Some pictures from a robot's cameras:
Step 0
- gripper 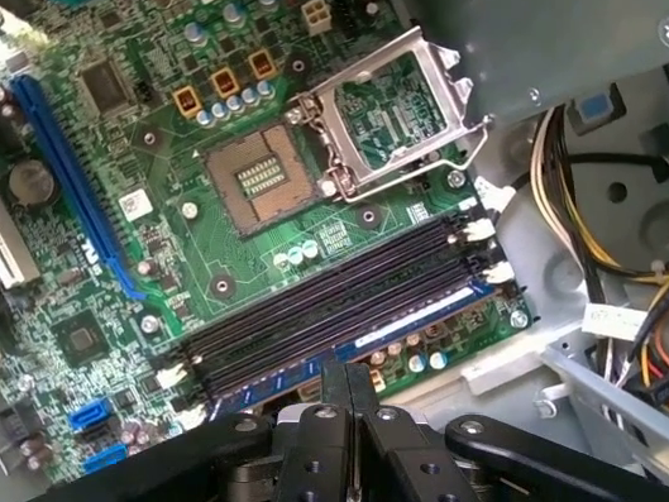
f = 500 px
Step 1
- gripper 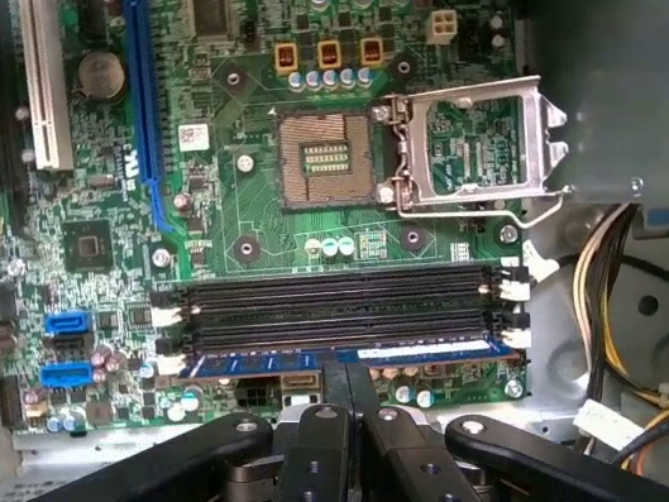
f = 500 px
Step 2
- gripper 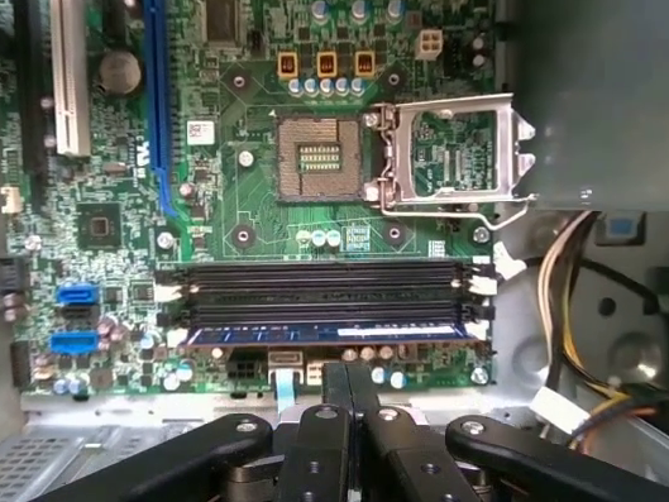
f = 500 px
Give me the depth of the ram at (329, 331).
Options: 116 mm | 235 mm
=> 235 mm
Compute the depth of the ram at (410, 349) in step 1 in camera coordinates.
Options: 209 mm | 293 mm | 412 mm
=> 209 mm
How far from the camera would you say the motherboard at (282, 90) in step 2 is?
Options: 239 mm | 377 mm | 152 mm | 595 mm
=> 239 mm
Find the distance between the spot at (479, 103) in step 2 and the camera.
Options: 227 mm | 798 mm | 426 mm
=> 227 mm
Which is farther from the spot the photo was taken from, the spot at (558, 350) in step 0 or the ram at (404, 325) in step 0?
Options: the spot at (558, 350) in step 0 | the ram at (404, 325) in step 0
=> the spot at (558, 350) in step 0
